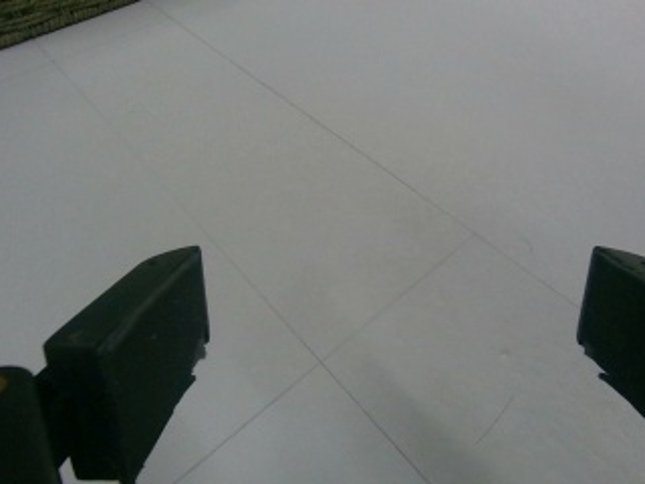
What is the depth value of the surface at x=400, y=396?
About 16.1 centimetres
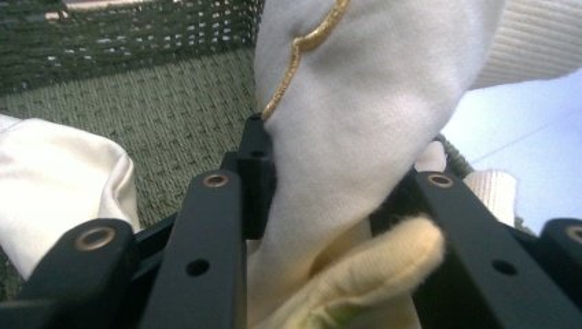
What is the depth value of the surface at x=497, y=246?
About 5.9 centimetres
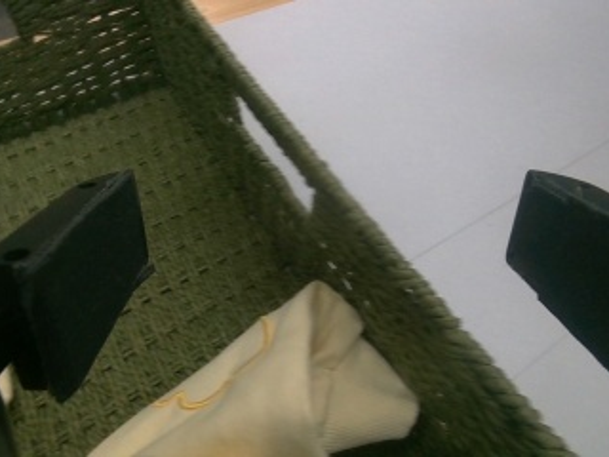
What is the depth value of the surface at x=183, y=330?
About 24.1 centimetres
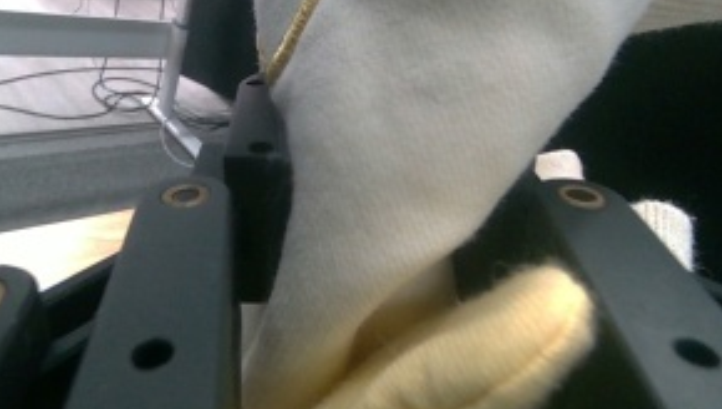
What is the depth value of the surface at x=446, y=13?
About 6.9 centimetres
